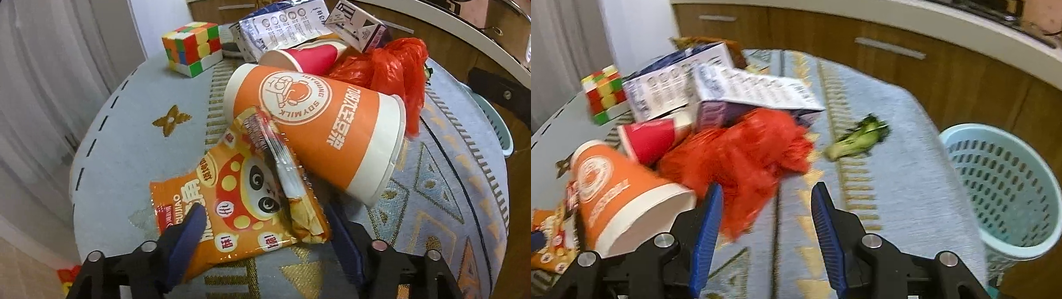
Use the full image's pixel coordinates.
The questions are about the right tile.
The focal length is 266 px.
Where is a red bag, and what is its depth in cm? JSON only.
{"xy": [744, 161], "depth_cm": 18.4}
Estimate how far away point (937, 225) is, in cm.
18.9
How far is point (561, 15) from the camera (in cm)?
71.6
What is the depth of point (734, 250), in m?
0.187
